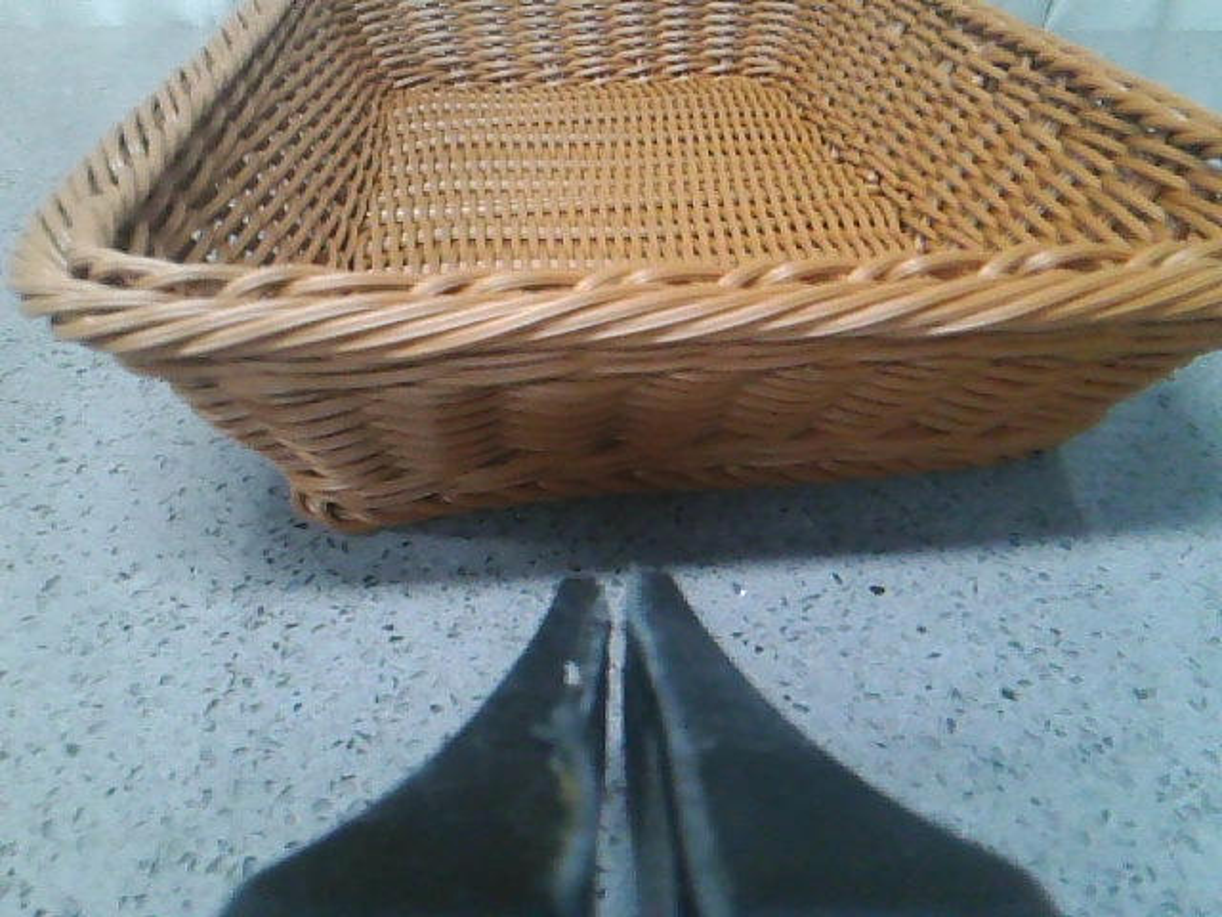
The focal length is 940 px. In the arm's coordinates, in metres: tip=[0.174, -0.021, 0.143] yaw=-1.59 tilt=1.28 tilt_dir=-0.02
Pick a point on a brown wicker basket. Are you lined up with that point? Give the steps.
Brown wicker basket: at (632, 327)
Going straight down, the gripper lands at: (595, 864)
Offset right in the image ≈ 0.003 m
Offset up in the image ≈ 0.054 m
Image right, in the arm's axes = (cos(yaw), sin(yaw)) = (cos(-1.59), sin(-1.59)) = (-0.019, -1.000)
Image up, in the arm's axes = (-sin(yaw), cos(yaw)) = (1.000, -0.019)
Move = offset right * image right + offset up * image up = 0.003 * (-0.019, -1.000) + 0.054 * (1.000, -0.019) = (0.054, -0.004) m
Goal = tip + move = (0.174, -0.021) + (0.054, -0.004) = (0.228, -0.025) m
Length of the move = sqrt(0.054^2 + (-0.004)^2) = 0.054 m
Lined up (within 0.02 m)? 0.054 >= 0.02, so no
